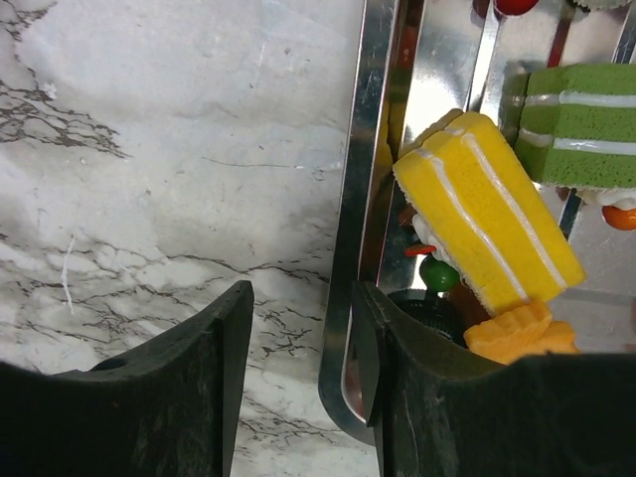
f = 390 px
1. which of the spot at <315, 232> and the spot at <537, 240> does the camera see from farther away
the spot at <315, 232>
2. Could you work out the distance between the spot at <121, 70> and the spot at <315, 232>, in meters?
0.097 m
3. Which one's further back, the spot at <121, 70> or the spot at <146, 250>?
the spot at <146, 250>
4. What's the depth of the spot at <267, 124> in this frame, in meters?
0.148 m
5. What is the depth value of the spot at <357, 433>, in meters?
0.181 m
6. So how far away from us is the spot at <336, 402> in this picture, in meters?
0.176 m
